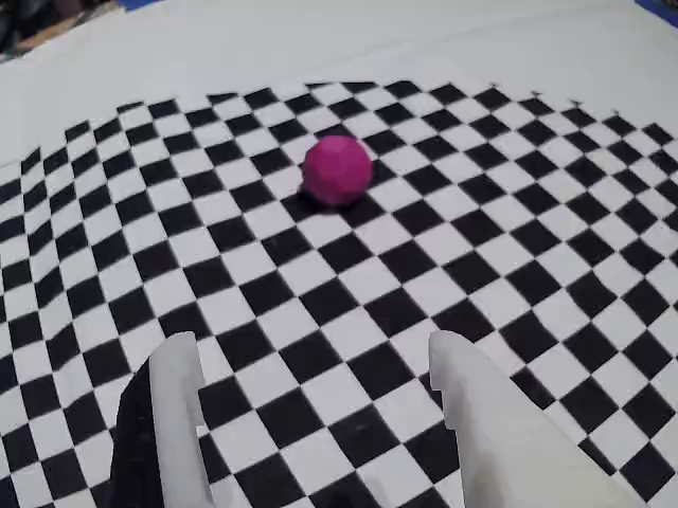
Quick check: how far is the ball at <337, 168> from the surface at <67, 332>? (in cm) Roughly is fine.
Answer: 15 cm
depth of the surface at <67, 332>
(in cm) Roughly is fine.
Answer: 23 cm
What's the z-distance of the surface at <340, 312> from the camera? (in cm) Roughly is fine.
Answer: 24 cm
